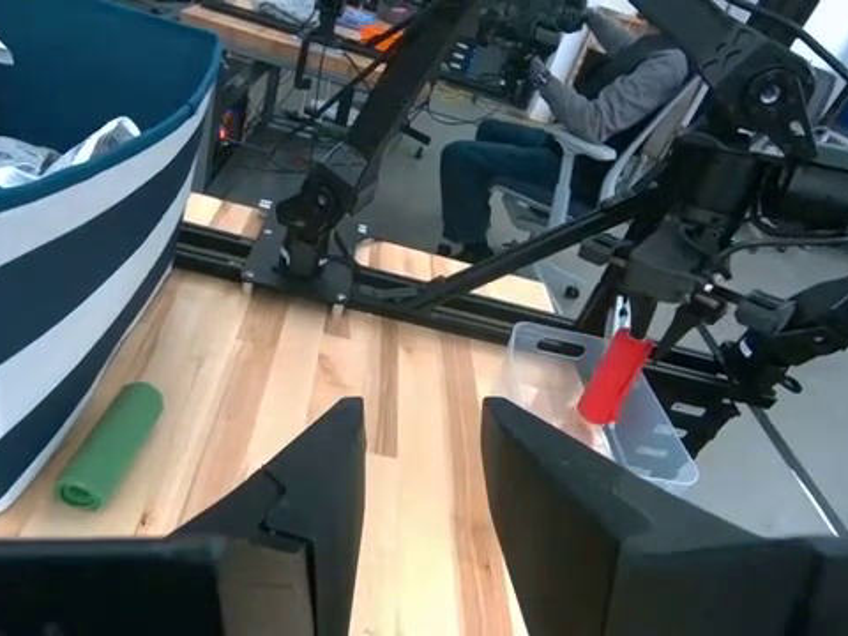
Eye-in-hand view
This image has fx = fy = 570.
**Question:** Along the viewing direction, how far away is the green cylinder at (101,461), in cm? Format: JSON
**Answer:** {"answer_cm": 41.4}

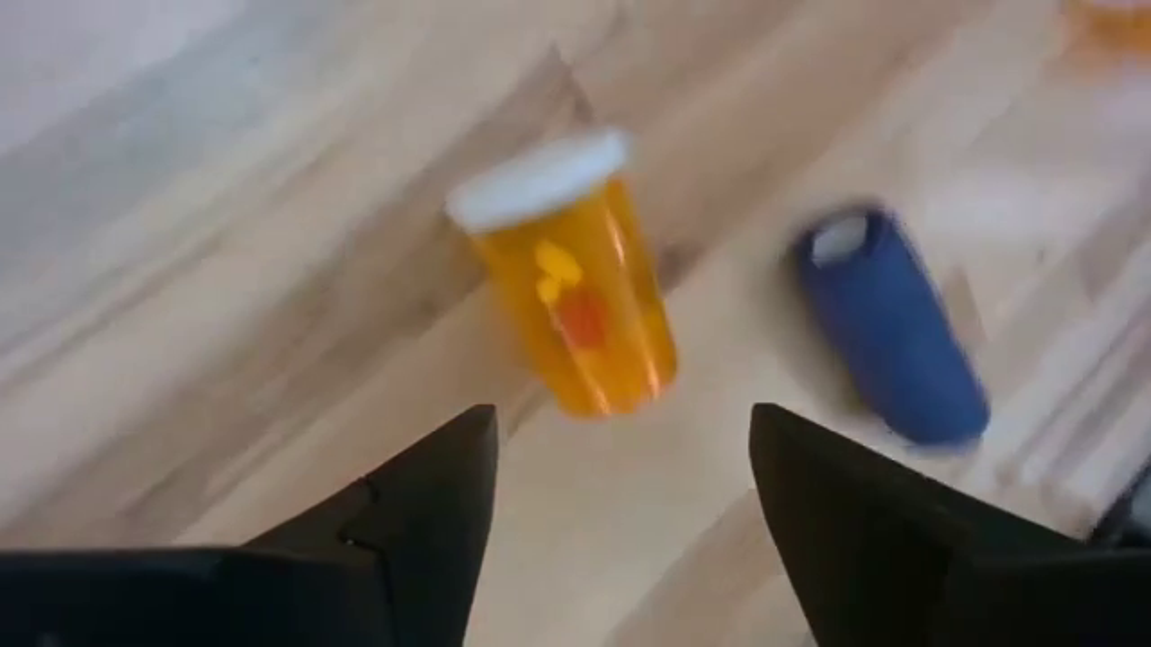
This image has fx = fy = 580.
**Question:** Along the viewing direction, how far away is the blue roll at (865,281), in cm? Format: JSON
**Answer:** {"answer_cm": 19.4}

